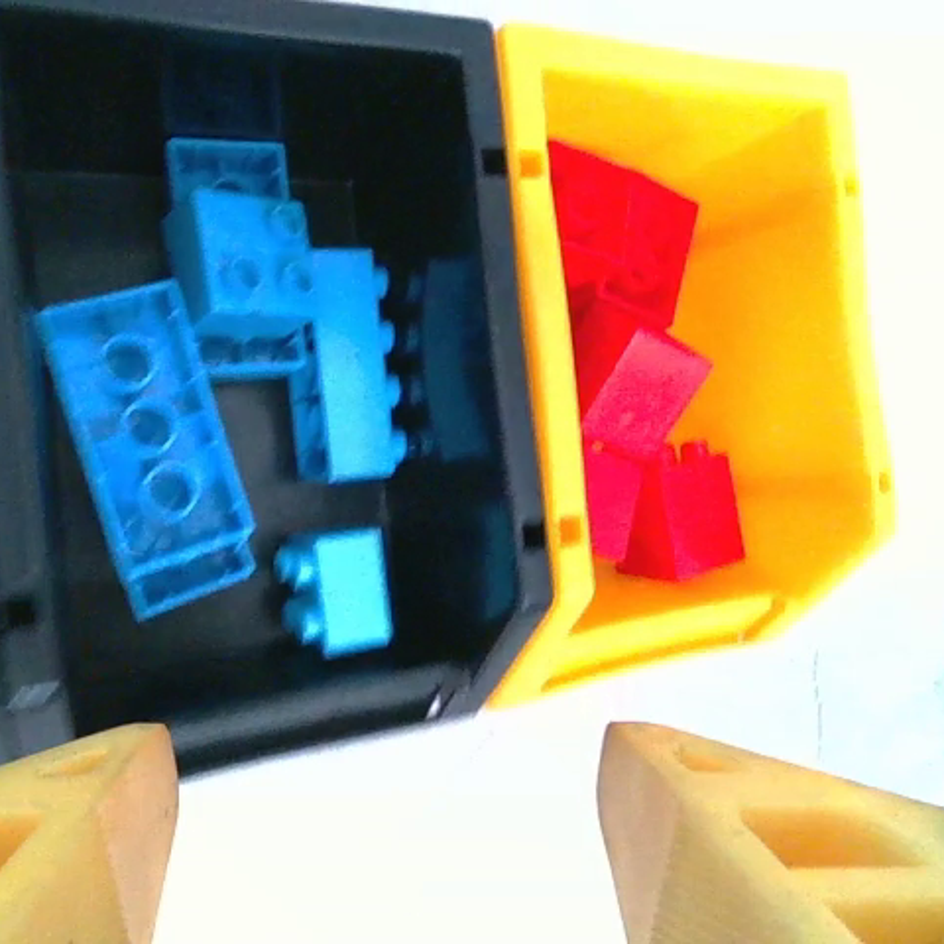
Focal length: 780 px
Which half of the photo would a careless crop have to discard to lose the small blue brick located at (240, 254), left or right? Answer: left
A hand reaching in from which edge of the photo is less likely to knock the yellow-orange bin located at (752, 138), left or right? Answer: left
